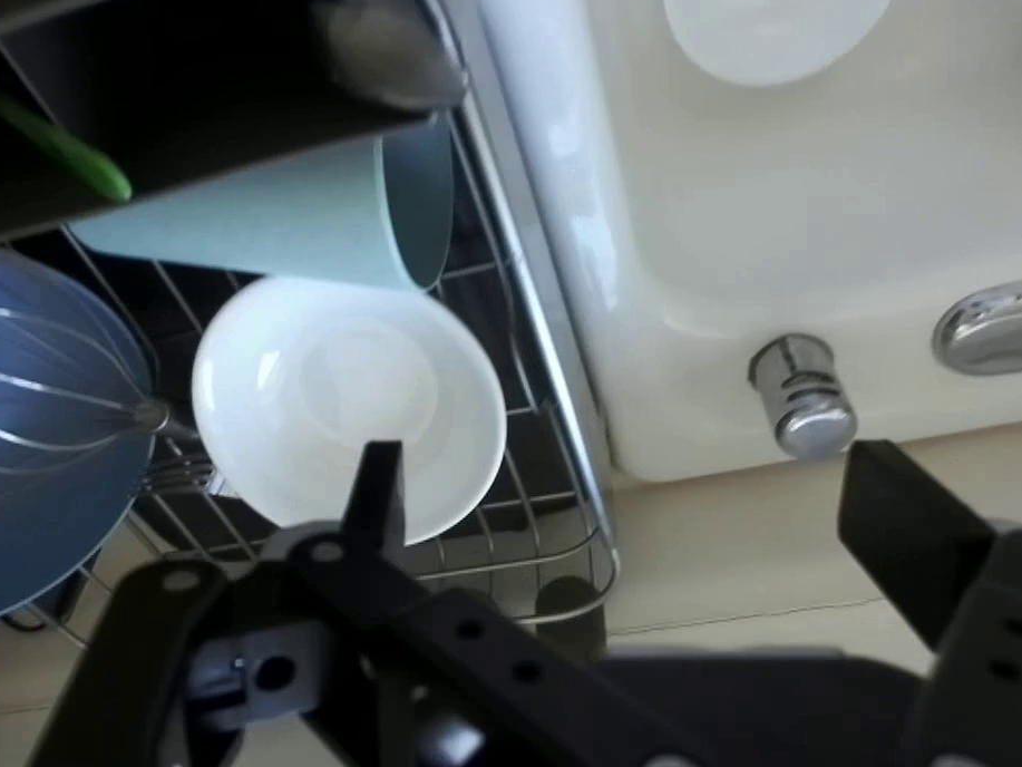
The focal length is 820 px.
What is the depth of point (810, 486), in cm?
50.0
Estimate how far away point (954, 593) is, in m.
0.126
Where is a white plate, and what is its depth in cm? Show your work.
Location: (341, 367)
Endpoints: (191, 390), (505, 429)
Apparent span = √((505 - 191)² + (429 - 390)²) = 316 px
Real span ≈ 13.8 cm
Depth = focal length × real span / apparent span = 820 × 13.8 / 316 = 35.8 cm
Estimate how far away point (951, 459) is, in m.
0.497
